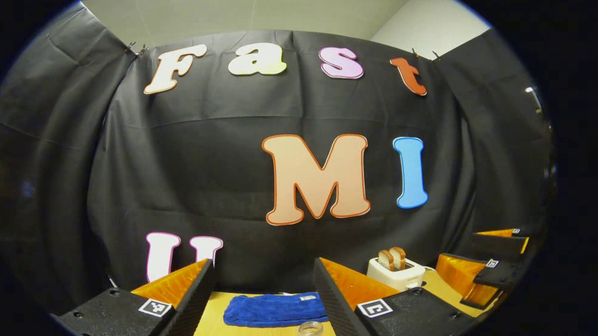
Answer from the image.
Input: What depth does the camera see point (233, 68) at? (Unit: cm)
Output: About 65.1 centimetres.
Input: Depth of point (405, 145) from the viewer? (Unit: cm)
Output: Its depth is about 66.1 centimetres.
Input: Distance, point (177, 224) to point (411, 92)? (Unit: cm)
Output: ~111.5 centimetres
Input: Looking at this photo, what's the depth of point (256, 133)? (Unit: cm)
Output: Maybe 59.4 centimetres.
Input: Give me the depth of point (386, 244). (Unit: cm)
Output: Looks like 61.8 centimetres.
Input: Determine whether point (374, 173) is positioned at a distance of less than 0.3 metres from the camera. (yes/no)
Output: No.
